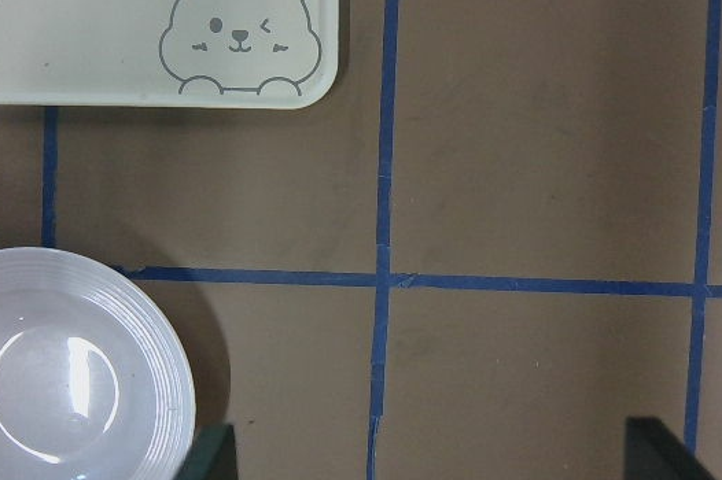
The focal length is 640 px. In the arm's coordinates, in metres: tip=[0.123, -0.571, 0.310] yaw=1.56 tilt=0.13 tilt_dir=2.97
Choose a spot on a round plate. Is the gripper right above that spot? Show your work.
Round plate: at (66, 405)
Going straight down, the gripper lands at: (388, 291)
Gap right in the picture ~ -0.240 m
Gap up in the picture ~ -0.077 m
Picture right, in the arm's axes = (cos(yaw), sin(yaw)) = (cos(1.56), sin(1.56)) = (0.011, 1.000)
Picture up, in the arm's axes = (-sin(yaw), cos(yaw)) = (-1.000, 0.011)
Move = gap right * picture right + gap up * picture up = -0.240 * (0.011, 1.000) + (-0.077) * (-1.000, 0.011) = (0.074, -0.241) m
Goal = tip + move = (0.123, -0.571) + (0.074, -0.241) = (0.197, -0.812) m
Length of the move = sqrt(0.074**2 + (-0.241)**2) = 0.252 m
Lined up (within 0.02 m)? 0.252 >= 0.02, so no
